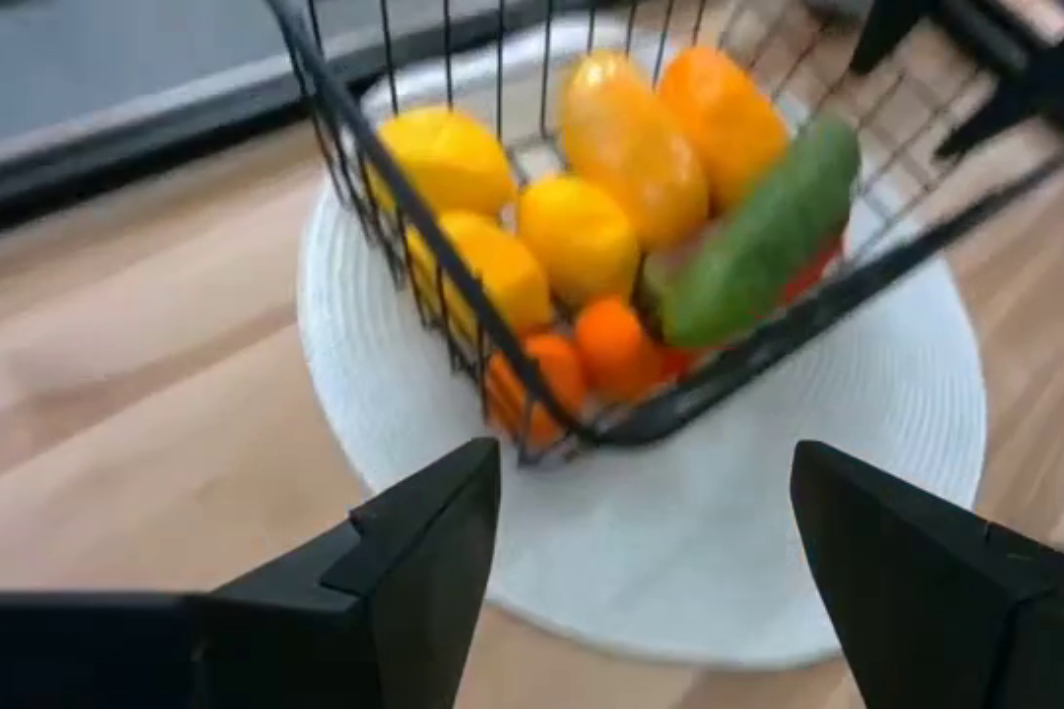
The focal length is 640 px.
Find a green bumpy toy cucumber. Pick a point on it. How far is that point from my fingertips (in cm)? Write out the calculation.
Where the fingertips would meet: at (660, 471), depth ~ 11.0 cm
Green bumpy toy cucumber: at (722, 294), depth ~ 25.5 cm
Forward = object depth - fingertip depth = 25.5 - 11.0 = 14.5 cm
Right of the fingertips ~ 3.8 cm
Down from the fingertips ~ -4.5 cm
Total distance = sqrt(forward**2 + right**2 + down**2) = sqrt(14.5**2 + 3.8**2 + (-4.5)**2) = 15.7 cm
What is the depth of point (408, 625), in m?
0.067
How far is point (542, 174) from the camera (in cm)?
35.0
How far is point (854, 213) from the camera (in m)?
0.407
